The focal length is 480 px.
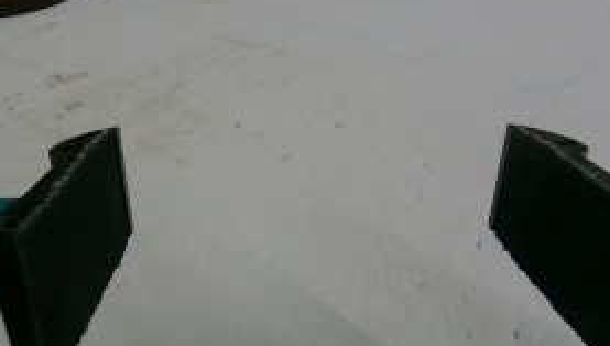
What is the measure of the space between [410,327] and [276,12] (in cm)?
22.9

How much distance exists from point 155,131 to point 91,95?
1.93 inches

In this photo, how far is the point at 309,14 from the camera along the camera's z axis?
0.302 m

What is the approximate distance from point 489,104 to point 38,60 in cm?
23.7

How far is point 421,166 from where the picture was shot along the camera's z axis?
0.624 feet

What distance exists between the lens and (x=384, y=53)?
0.262 meters

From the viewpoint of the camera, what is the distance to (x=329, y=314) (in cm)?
13.9

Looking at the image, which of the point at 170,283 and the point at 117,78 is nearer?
the point at 170,283

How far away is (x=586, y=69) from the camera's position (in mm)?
248

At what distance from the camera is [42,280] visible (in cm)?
6.8

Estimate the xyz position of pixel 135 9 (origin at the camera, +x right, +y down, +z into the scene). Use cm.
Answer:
(-11.2, -10.8, 31.0)

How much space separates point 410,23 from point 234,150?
0.154m

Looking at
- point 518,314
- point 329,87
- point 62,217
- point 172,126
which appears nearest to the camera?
point 62,217

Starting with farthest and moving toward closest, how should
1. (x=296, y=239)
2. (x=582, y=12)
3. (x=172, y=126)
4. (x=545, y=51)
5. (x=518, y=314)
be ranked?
(x=582, y=12)
(x=545, y=51)
(x=172, y=126)
(x=296, y=239)
(x=518, y=314)

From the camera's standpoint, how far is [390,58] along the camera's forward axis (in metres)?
0.258

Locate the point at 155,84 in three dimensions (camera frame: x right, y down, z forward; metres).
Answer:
(-0.076, -0.044, 0.236)

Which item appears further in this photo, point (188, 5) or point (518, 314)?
point (188, 5)

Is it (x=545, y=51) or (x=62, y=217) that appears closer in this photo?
(x=62, y=217)

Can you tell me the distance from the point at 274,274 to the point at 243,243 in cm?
1.7

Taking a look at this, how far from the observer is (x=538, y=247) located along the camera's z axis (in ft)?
0.322

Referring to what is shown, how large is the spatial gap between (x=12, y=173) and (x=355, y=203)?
137mm

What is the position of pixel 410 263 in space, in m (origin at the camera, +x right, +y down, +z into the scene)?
(0.033, 0.029, 0.154)

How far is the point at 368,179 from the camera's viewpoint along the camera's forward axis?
0.603 feet
